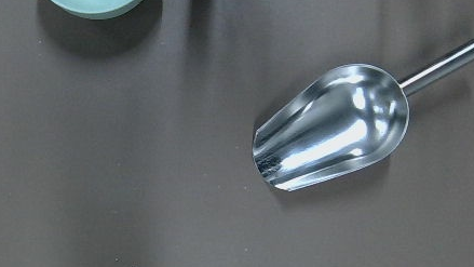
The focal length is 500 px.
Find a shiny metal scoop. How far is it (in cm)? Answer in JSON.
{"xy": [347, 122], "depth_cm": 48.8}
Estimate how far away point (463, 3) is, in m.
0.512
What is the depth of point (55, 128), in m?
0.532
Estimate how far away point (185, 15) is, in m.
0.530
